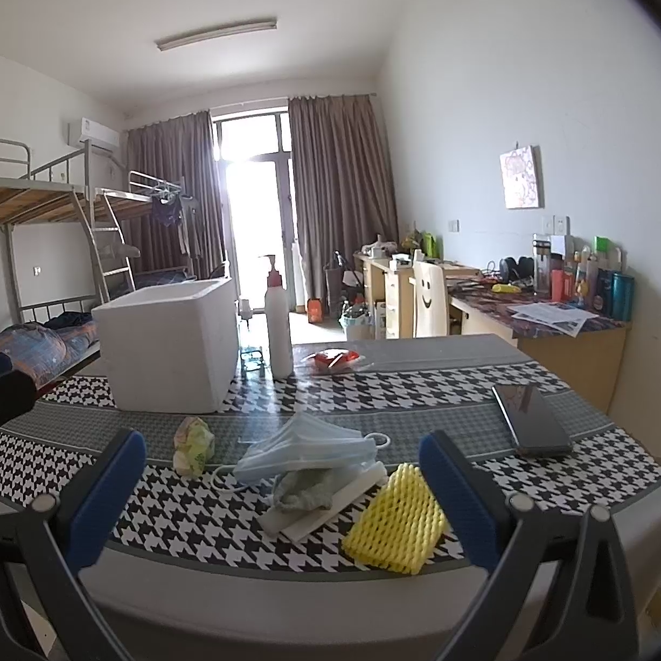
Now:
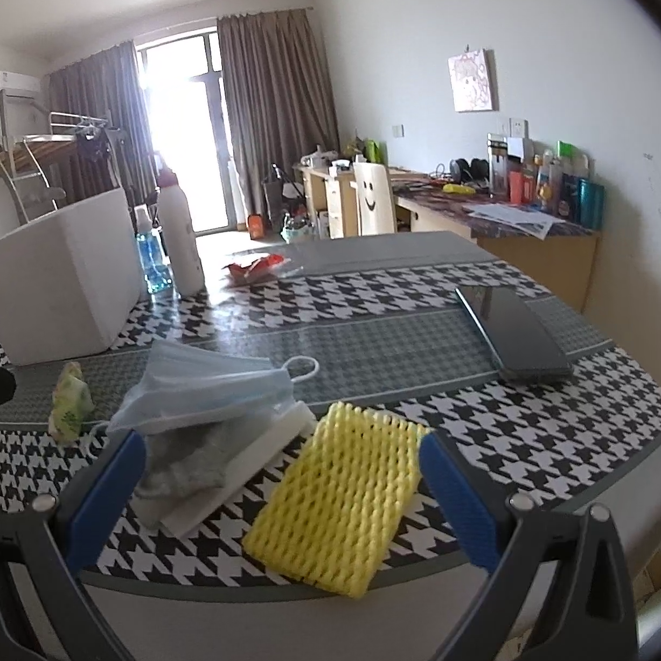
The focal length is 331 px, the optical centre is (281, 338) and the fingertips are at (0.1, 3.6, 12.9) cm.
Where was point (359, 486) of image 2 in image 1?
[416, 513]
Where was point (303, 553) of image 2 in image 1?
[381, 548]
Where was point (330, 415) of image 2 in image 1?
[399, 471]
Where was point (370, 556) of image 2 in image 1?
[424, 549]
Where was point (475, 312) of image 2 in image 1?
[507, 406]
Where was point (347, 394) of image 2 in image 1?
[408, 460]
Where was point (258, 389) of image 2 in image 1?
[356, 450]
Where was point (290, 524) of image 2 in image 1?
[373, 532]
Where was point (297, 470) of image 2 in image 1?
[378, 501]
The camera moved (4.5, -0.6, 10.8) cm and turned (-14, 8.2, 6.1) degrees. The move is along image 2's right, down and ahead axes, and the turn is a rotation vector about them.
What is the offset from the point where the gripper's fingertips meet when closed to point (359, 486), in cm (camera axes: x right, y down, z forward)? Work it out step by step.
In image 1: (416, 513)
Lens distortion: too large to triangulate
Estimated depth ≈ 15.7 cm
Right of the camera ≈ 4.1 cm
Down from the camera ≈ 7.8 cm
From the fingertips = (right, down, depth) - fingertips = (4.1, 7.8, 15.7) - (0.1, 3.6, 12.9) = (4.0, 4.2, 2.8) cm
Between the fingers? no
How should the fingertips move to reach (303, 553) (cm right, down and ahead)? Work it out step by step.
In image 1: (381, 548)
Lens distortion: too large to triangulate
Estimated depth ≈ 12.9 cm
Right of the camera ≈ 1.0 cm
Down from the camera ≈ 9.9 cm
From the fingertips = (right, down, depth) - fingertips = (1.0, 9.9, 12.9) - (0.1, 3.6, 12.9) = (0.9, 6.3, 0.0) cm
Between the fingers? no
